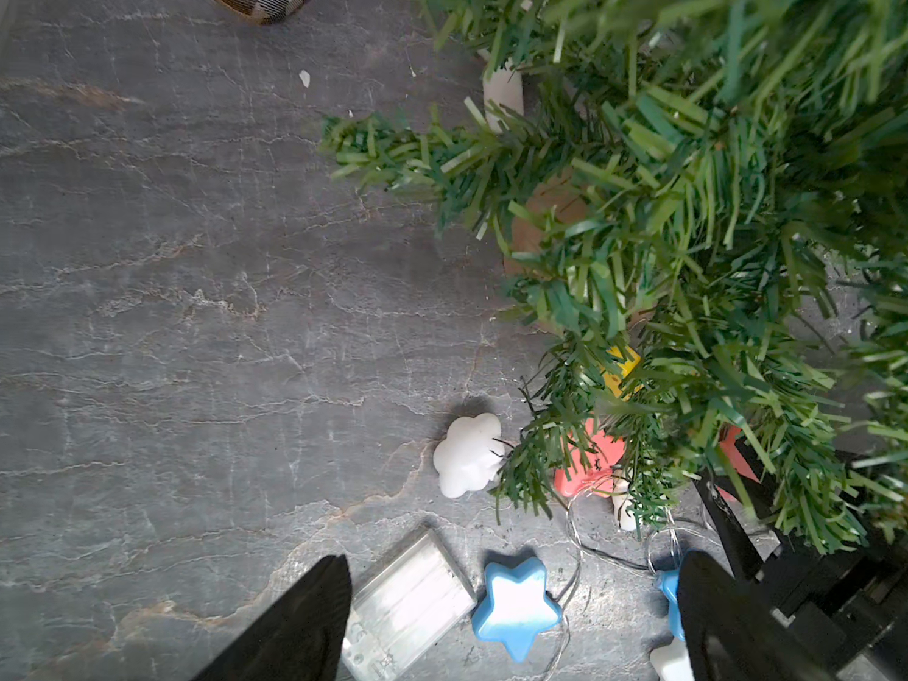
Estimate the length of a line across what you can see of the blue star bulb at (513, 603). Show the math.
True size ≈ 5.5 cm
Endpoints: (484, 576), (543, 631)
Apparent size = √((543 − 484)² + (631 − 576)²) = 81 px
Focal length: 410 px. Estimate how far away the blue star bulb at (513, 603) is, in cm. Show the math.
Distance from the camera = focal length × true size / apparent size = 410 × 5.5 / 81 = 27.8 cm
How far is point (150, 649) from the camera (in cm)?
22.7
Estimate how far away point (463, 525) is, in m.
0.279
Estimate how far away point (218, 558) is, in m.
0.239
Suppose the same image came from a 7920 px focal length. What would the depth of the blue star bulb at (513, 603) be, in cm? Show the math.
Distance from the camera = focal length × true size / apparent size = 7920 × 5.5 / 81 = 537.8 cm
